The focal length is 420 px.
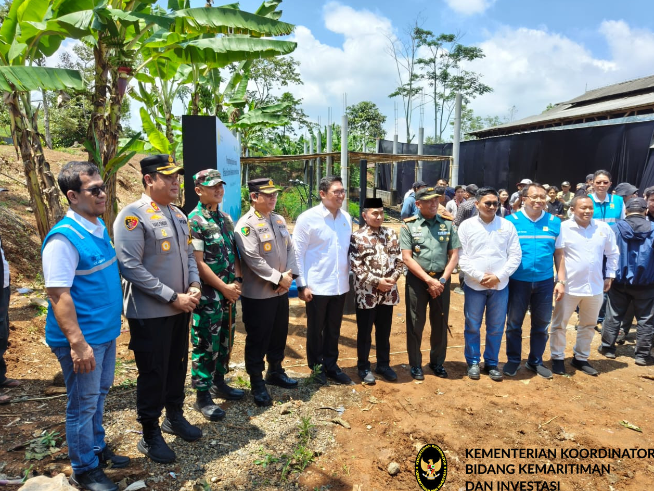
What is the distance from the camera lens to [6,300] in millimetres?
3649

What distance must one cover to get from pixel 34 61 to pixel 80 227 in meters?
4.39

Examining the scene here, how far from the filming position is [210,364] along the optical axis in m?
3.23

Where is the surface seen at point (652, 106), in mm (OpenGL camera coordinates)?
(10323, 4388, -13164)

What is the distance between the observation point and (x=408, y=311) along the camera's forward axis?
4.09 metres

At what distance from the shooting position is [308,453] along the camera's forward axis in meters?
2.84

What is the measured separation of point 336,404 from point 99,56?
4744 millimetres

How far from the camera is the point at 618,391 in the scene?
13.1 feet

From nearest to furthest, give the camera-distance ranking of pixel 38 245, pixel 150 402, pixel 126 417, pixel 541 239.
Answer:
pixel 150 402
pixel 126 417
pixel 541 239
pixel 38 245

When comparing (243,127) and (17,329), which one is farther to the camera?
(243,127)

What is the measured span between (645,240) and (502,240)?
191cm

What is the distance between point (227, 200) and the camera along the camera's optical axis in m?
5.05

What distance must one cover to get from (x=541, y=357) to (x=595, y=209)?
8.76 feet

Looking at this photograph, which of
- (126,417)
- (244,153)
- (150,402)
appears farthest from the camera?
(244,153)

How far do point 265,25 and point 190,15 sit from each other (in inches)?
37.1

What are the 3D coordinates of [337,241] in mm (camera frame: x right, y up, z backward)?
(102, 39, -3869)

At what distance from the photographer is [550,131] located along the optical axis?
12.3 meters

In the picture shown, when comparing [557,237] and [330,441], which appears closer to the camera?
[330,441]

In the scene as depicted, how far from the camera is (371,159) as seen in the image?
10.6 meters

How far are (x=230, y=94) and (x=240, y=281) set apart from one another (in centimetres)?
936

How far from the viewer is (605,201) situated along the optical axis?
18.9 feet

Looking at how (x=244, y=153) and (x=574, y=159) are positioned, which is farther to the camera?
(x=244, y=153)

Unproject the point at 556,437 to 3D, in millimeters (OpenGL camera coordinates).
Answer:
(1747, -1461, -3168)
